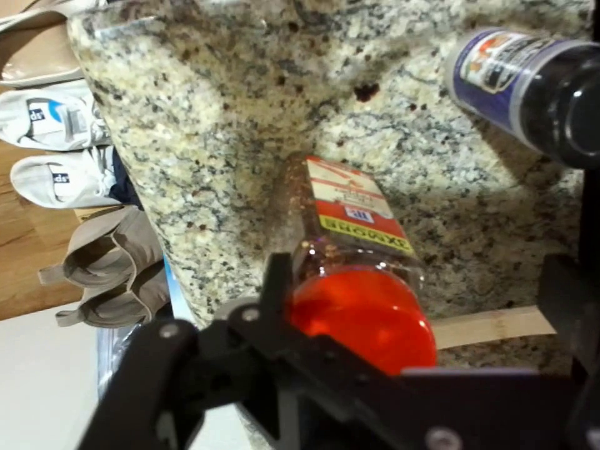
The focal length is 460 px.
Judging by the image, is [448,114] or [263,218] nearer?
[448,114]

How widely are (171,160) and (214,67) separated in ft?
0.195

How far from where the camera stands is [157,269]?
2.210ft

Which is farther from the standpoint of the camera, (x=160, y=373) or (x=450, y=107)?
(x=450, y=107)

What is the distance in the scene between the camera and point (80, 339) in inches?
45.75

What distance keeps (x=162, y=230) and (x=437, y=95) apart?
186mm

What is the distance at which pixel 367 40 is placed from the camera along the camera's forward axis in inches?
9.79

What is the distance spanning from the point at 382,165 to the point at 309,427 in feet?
0.670

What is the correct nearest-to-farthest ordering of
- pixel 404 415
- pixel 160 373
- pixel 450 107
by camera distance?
pixel 404 415 < pixel 160 373 < pixel 450 107

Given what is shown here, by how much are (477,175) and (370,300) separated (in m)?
0.181

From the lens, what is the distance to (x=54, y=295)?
130.1 centimetres

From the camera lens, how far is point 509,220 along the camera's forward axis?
306 millimetres

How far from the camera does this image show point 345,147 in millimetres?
275

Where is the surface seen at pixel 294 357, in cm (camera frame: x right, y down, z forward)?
(-0.1, 2.7, 9.2)

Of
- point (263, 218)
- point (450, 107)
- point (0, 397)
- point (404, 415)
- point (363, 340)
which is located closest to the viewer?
point (404, 415)

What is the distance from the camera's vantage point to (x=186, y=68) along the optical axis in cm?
25.0

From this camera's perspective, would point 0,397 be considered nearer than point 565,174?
No

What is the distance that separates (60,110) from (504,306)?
54.5cm

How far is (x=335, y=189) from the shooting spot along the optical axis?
23.8 cm

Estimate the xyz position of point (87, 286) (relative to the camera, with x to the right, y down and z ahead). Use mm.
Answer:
(-287, 84, 646)

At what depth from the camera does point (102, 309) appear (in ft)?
2.217

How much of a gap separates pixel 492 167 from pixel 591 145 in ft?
0.407

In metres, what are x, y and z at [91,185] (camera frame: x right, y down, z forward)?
(-0.279, -0.053, 0.639)
